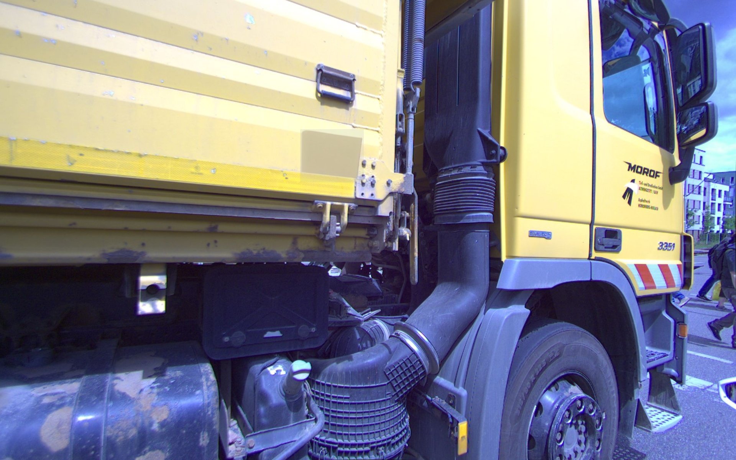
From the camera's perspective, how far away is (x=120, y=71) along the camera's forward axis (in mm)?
1135

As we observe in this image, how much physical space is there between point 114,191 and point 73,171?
4.8 inches

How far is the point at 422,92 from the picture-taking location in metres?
1.14

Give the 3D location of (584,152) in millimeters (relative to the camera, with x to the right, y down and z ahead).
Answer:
(1008, -366, 1782)

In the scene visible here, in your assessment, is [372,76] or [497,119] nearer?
[372,76]

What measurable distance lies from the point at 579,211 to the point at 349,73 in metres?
1.23

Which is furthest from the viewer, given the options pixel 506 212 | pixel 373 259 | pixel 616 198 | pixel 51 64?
pixel 373 259

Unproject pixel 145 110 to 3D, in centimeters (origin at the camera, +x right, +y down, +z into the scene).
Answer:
(-71, -37, 118)

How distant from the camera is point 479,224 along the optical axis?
6.07 feet

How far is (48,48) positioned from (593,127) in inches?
81.0

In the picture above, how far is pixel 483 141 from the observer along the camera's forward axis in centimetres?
173

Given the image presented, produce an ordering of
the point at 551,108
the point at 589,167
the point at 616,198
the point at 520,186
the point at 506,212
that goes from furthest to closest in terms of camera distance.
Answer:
1. the point at 616,198
2. the point at 589,167
3. the point at 506,212
4. the point at 551,108
5. the point at 520,186

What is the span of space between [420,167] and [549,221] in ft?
2.29

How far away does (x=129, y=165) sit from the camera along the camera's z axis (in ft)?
3.80

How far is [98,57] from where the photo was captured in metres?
1.09

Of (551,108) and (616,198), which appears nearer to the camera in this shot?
(551,108)

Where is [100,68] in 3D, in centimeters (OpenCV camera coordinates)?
(-80, -46, 111)

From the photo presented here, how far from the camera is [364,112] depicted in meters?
1.23

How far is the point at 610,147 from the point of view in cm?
199

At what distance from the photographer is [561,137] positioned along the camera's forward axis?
160 centimetres

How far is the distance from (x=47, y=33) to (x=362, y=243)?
6.83ft

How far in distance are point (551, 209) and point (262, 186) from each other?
1191 mm

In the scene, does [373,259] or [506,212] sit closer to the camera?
[506,212]
